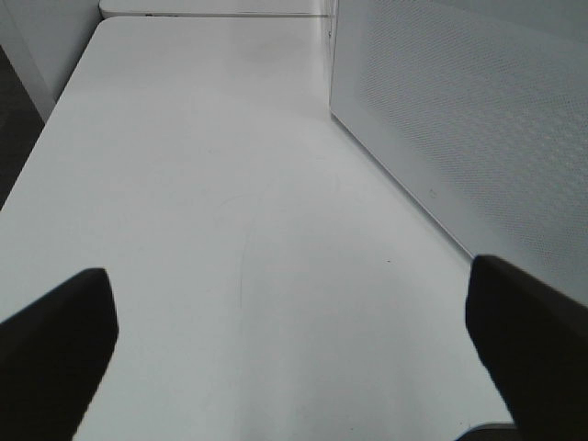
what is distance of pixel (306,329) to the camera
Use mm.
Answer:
382 mm
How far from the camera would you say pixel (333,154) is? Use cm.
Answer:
51.7 cm
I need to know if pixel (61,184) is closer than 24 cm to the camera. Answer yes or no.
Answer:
no
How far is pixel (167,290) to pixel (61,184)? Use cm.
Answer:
18.8 cm
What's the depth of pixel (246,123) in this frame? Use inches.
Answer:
21.7 in
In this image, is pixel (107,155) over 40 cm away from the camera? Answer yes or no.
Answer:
yes
